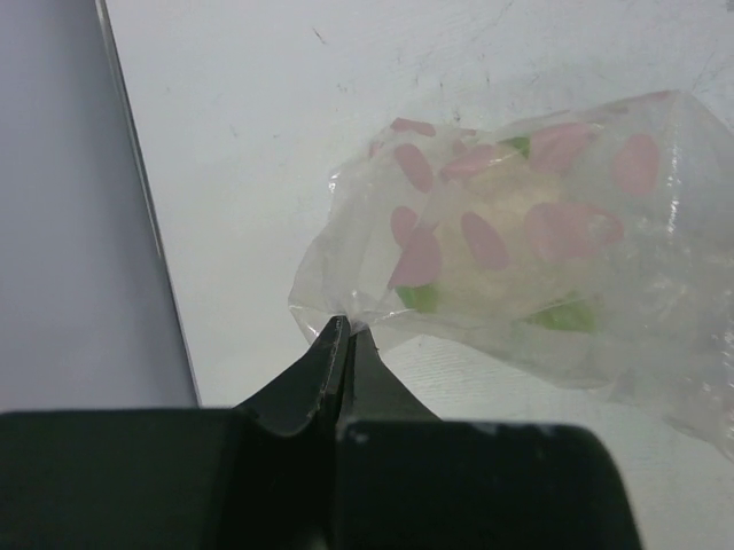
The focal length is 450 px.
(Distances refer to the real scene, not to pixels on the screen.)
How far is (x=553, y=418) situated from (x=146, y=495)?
37.9 centimetres

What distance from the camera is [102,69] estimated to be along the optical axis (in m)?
0.41

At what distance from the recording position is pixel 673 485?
0.34 meters

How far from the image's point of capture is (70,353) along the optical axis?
1.081ft

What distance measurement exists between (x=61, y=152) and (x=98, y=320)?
0.14 metres

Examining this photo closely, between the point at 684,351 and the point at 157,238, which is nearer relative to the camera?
the point at 684,351

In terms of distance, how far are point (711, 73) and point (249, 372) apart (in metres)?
0.43

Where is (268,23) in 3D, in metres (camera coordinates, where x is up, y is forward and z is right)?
(0.218, 0.378, -0.080)

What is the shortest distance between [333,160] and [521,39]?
17.2 centimetres

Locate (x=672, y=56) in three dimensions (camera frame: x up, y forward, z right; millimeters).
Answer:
(156, 308, 218)

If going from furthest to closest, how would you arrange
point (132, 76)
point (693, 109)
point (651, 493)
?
point (132, 76) → point (651, 493) → point (693, 109)

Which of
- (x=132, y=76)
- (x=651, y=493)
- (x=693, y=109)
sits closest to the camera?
(x=693, y=109)

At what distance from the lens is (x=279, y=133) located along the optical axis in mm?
387

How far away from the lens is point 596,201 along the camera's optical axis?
33.1 cm

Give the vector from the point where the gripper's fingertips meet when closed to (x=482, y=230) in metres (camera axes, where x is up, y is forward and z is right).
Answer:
(0.055, 0.207, 0.101)

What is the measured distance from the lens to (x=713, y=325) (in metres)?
0.31

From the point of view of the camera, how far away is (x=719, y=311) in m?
0.30

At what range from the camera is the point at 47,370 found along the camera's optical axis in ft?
1.02

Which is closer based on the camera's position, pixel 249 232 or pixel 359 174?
pixel 359 174

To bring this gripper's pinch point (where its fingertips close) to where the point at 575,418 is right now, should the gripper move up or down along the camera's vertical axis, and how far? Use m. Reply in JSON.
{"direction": "down", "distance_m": 0.095}

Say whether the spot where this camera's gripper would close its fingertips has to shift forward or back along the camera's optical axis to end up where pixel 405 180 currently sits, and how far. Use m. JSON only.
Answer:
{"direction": "forward", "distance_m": 0.214}

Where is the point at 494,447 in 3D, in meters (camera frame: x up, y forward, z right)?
(-0.011, 0.030, 0.009)

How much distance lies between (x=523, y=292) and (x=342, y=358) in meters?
0.28

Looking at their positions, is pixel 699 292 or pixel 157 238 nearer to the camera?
pixel 699 292

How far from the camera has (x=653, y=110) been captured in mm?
315

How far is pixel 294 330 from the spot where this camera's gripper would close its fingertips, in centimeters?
26.4

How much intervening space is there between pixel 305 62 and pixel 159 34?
0.15m
